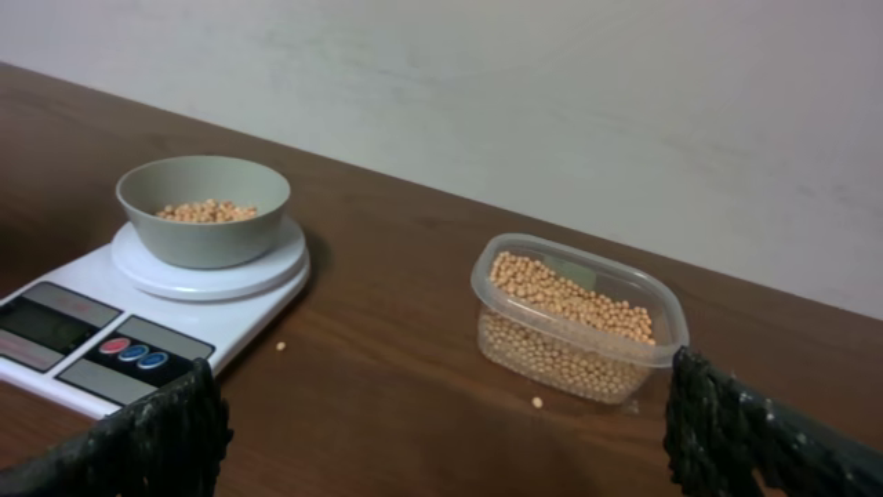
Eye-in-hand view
Which is closer to the manipulator's fingertips, the bowl at (173, 181) or the scale at (108, 325)?
Answer:
the scale
